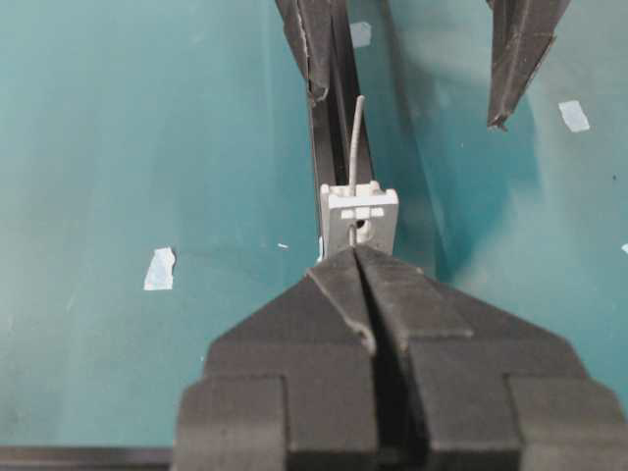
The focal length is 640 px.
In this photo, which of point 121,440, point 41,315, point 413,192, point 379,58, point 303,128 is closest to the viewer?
point 121,440

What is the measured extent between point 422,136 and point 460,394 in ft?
0.694

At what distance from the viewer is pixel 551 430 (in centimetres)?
7.1

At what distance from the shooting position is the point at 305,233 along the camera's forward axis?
0.246 m

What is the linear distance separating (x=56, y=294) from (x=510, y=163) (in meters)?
0.187

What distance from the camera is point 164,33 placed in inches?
12.59

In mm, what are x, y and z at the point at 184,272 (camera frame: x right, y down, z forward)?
(-47, 10, 237)

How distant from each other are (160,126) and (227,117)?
0.030m

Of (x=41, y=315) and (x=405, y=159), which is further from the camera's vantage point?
(x=405, y=159)

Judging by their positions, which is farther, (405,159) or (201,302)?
(405,159)

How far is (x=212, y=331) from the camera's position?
0.223 meters

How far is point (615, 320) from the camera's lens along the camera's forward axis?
0.222 metres

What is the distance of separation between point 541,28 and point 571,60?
0.150m

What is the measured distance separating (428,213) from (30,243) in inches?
6.10

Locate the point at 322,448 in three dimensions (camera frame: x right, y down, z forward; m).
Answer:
(0.001, 0.022, 0.068)

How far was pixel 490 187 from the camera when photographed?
258 mm

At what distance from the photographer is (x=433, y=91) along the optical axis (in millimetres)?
291

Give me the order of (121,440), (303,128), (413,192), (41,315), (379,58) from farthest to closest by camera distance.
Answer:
(379,58)
(303,128)
(413,192)
(41,315)
(121,440)

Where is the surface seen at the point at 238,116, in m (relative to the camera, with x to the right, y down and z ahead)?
(-0.032, -0.057, 0.284)

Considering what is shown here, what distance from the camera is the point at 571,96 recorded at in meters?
0.288

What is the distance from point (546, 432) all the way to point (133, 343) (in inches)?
6.86

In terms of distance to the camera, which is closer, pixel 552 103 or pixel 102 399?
pixel 102 399

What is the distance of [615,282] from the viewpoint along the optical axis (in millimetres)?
231
